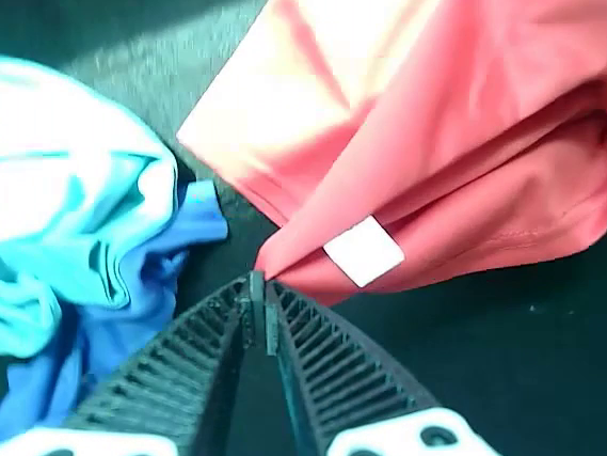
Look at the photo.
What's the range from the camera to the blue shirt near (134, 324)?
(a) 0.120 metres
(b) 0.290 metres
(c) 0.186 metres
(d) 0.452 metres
b
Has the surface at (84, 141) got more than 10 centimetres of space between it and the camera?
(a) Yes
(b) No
a
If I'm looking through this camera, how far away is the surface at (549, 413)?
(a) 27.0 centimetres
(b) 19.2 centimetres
a
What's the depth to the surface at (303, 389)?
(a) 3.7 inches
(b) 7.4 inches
a
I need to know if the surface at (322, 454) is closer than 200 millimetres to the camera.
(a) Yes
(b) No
a
